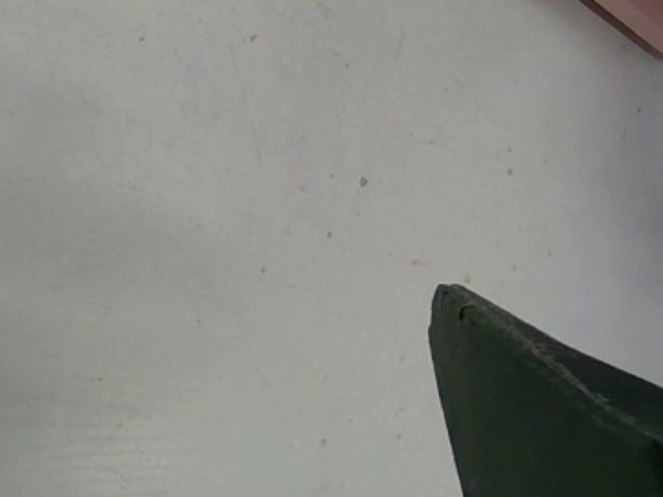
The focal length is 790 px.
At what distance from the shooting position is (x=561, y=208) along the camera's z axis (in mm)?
487

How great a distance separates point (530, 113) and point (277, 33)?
0.194m

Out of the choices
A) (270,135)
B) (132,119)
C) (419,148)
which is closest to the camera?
(132,119)

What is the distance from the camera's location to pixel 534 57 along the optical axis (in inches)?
18.01

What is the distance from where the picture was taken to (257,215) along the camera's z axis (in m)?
0.314

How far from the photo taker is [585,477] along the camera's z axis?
0.091 m

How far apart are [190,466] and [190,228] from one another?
9.0 cm

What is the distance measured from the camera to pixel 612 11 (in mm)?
484

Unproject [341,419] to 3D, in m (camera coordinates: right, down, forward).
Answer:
(0.003, 0.075, 0.357)

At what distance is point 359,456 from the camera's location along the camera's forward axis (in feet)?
1.201

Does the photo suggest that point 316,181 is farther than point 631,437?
Yes

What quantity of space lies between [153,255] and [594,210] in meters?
0.329

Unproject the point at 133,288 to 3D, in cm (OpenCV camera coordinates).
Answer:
(-7.0, 1.4, 27.4)

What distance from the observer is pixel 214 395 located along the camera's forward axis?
30.3 cm

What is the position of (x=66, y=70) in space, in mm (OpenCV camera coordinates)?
(-88, -59, 250)

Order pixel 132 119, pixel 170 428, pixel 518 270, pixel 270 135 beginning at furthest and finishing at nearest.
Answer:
pixel 518 270
pixel 270 135
pixel 170 428
pixel 132 119

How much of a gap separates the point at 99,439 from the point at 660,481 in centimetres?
22.4

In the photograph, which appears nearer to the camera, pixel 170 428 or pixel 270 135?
pixel 170 428

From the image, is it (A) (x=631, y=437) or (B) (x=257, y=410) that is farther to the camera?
(B) (x=257, y=410)

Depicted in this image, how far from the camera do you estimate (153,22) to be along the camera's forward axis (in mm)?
273

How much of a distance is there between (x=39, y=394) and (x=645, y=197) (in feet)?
1.471

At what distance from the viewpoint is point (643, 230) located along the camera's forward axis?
1.855ft

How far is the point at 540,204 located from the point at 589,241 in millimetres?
63
